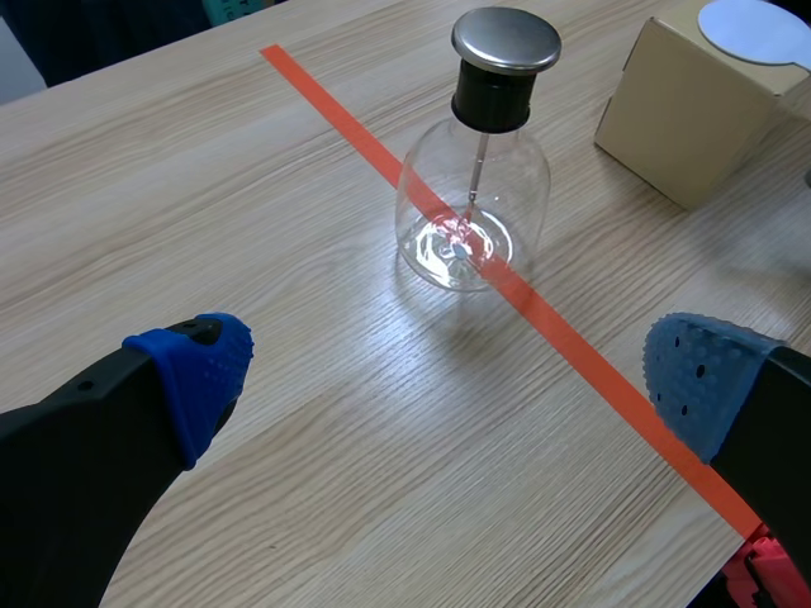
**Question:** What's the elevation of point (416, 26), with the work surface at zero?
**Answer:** Its height is 0.0 inches.

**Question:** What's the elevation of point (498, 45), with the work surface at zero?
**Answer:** It's 6.1 inches up.

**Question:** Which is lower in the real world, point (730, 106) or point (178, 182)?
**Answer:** Point (178, 182) is lower.

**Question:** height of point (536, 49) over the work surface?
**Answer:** Its height is 6.1 inches.

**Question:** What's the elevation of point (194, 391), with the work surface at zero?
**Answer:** Its height is 7.8 inches.

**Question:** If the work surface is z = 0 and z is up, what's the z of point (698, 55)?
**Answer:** Its height is 3.9 inches.

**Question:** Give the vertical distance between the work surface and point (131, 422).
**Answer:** It's 8.2 inches up.

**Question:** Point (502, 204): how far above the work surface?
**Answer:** It's 2.9 inches up.

